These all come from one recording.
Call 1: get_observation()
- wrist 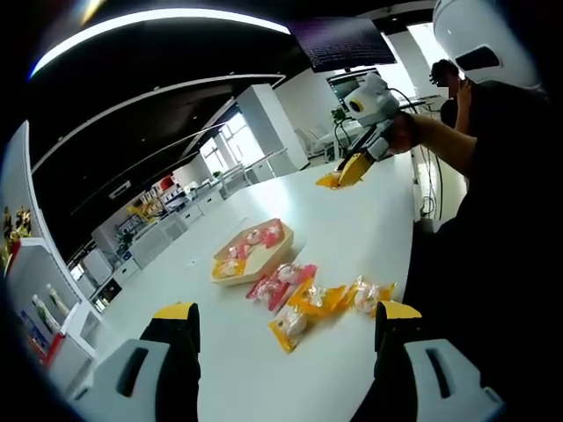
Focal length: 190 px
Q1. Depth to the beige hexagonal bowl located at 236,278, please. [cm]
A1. 32.0cm

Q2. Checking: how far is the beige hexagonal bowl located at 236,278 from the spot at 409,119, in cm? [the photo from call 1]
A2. 42.3cm

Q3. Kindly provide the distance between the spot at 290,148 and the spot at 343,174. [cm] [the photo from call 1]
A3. 417.0cm

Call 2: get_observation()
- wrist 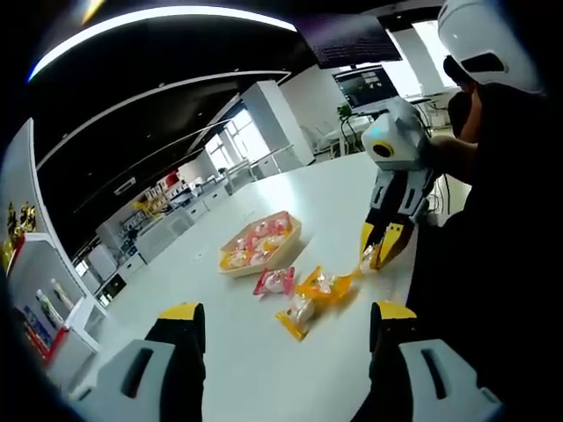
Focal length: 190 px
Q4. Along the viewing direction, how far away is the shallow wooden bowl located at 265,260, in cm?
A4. 33.4cm

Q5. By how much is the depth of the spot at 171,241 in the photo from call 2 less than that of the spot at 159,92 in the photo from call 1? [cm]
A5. 90.1cm

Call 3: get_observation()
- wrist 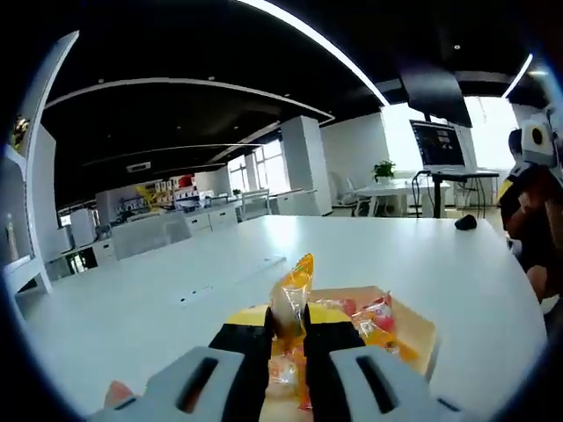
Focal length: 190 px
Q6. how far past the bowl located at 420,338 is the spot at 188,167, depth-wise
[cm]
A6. 559.2cm

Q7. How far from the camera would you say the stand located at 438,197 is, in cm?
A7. 71.8cm

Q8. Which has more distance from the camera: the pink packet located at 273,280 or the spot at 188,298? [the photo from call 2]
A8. The spot at 188,298

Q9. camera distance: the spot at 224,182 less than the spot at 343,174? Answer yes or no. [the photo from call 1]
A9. No

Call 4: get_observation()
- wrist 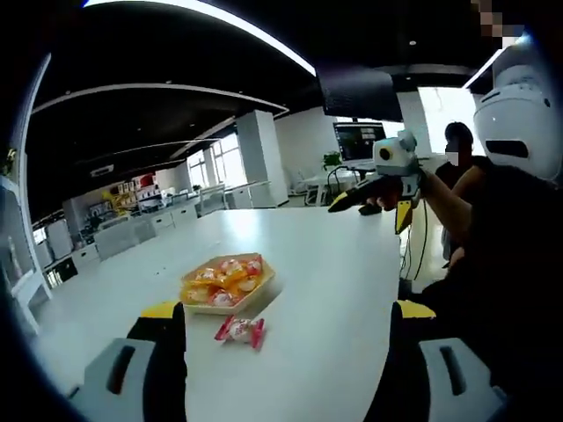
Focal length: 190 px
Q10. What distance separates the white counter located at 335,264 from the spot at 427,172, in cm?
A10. 27.2cm

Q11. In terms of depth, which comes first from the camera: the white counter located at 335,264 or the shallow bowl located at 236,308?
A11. The shallow bowl

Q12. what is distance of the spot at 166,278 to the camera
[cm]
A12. 41.6cm

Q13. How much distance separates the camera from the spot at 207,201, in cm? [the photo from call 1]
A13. 247.7cm

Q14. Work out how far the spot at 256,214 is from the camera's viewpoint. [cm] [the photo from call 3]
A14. 278.6cm

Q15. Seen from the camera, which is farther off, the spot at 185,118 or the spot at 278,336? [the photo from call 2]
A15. The spot at 185,118

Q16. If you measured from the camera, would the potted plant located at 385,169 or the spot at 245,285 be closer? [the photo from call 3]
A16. The spot at 245,285

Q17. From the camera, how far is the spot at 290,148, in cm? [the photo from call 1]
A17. 415.5cm

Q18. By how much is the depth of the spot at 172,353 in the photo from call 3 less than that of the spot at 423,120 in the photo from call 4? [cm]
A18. 303.7cm

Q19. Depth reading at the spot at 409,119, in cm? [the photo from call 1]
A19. 24.0cm

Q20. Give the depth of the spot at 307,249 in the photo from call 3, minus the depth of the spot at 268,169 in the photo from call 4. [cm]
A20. -377.9cm

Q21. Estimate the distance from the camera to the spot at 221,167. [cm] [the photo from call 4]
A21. 527.2cm

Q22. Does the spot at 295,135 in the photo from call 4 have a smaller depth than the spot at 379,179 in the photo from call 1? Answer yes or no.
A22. No

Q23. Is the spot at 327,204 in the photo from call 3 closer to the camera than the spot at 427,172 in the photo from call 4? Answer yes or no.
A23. No

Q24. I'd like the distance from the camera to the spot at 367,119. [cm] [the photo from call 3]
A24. 396.4cm

